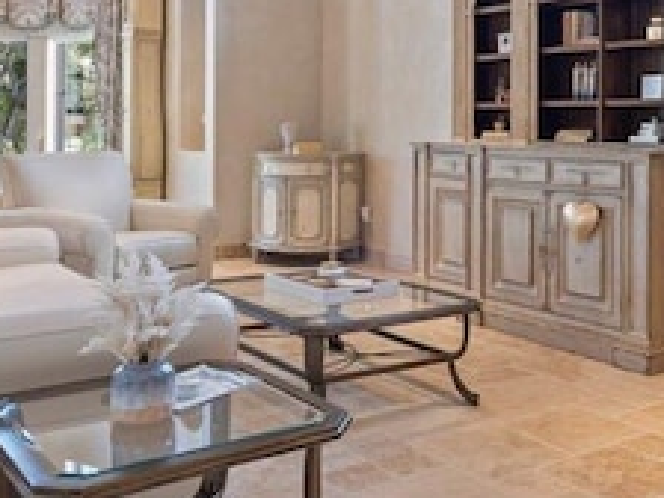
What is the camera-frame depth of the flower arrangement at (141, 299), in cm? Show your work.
Edges: (160, 259), (117, 364)
Actual size parallel to the image plane ≈ 25.4 cm
Apparent size = √((160 - 117)² + (364 - 259)²) = 113 px
Focal length ≈ 880 px
Distance from the camera = focal length · actual size / apparent size = 880 · 25.4 / 113 = 197.8 cm
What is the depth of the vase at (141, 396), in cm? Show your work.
Edges: (108, 392), (173, 392)
Actual size parallel to the image plane ≈ 14.5 cm
Apparent size = 173 - 108 = 65 px
Distance from the camera = focal length · actual size / apparent size = 880 · 14.5 / 65 = 196.3 cm
